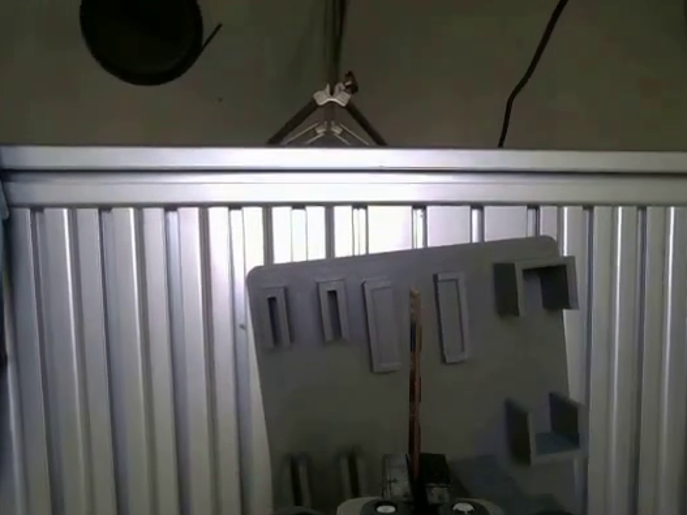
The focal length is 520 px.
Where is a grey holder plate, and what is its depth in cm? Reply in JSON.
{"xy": [330, 317], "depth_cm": 32.5}
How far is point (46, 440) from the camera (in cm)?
32.3
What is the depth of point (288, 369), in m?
0.33
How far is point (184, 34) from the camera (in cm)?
104.7
